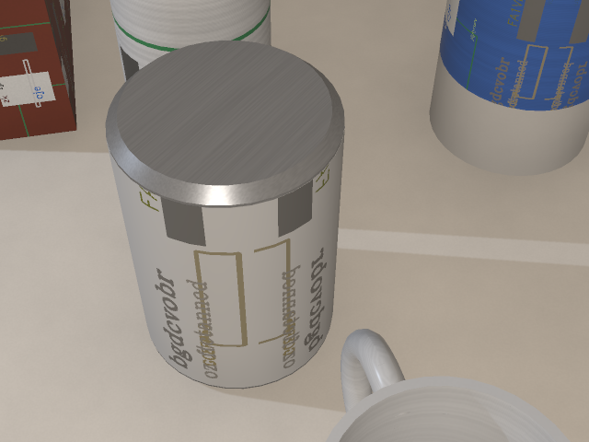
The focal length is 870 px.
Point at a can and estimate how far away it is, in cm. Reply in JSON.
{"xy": [231, 206], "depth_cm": 24.7}
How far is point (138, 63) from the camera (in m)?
0.33
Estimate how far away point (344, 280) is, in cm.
36.2
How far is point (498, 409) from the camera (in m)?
0.23
